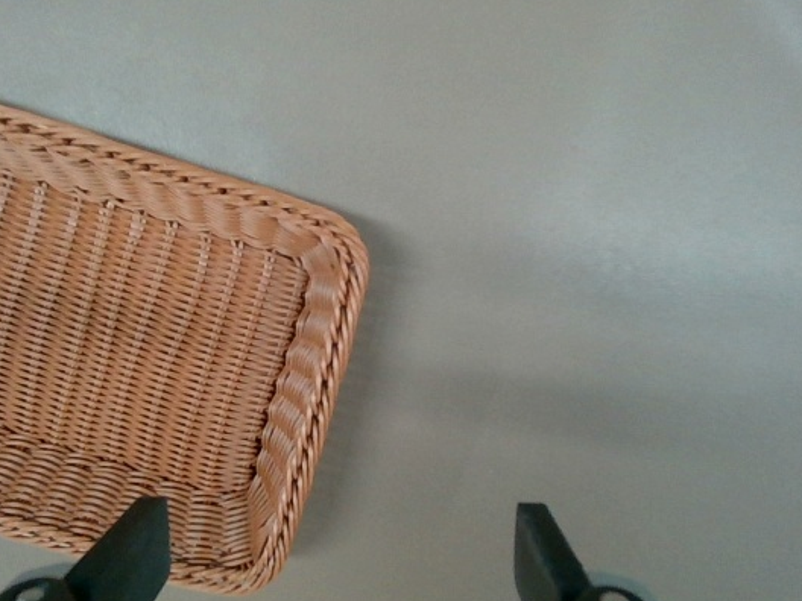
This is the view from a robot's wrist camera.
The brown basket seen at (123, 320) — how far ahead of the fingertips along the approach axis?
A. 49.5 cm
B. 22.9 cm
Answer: B. 22.9 cm
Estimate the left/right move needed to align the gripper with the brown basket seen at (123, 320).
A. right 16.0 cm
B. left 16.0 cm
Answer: B. left 16.0 cm
